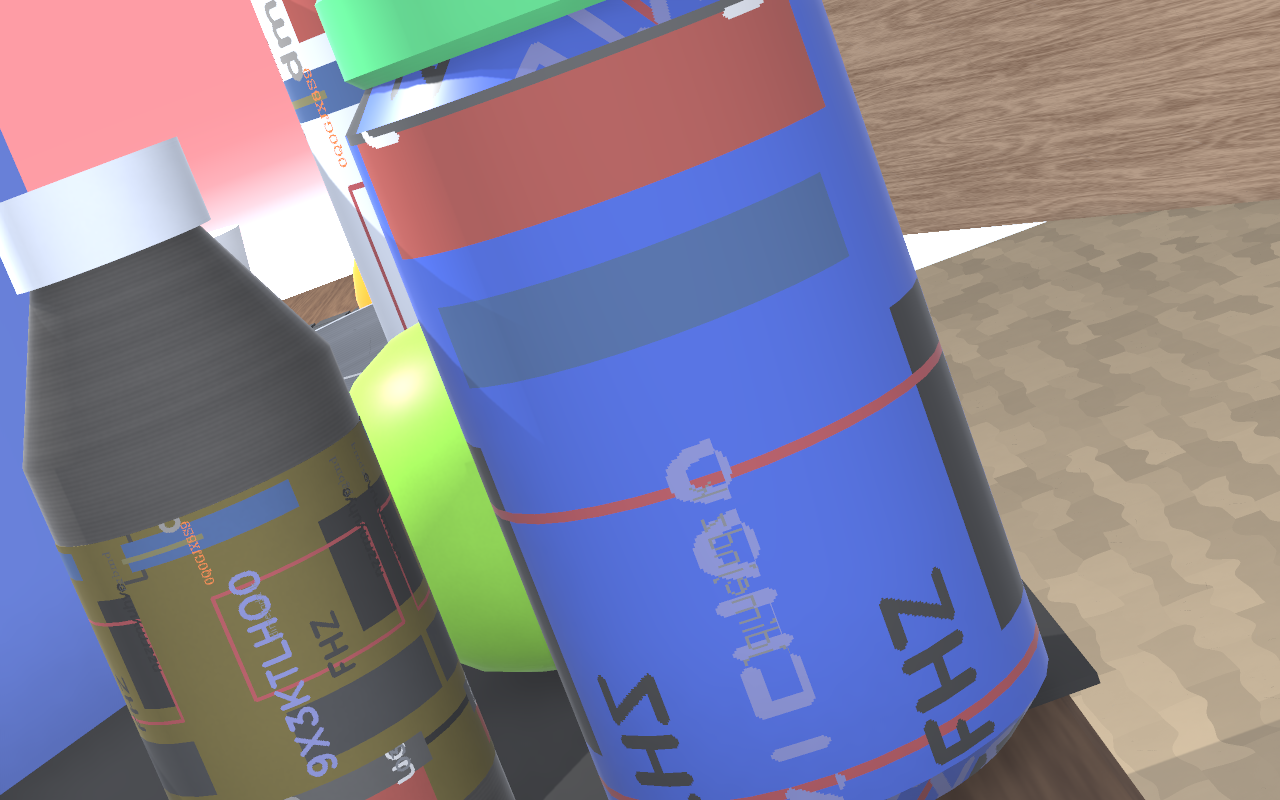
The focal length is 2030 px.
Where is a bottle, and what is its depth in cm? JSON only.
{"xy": [226, 510], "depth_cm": 28.3}
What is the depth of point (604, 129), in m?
0.25
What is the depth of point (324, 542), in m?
0.29
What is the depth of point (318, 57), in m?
0.43
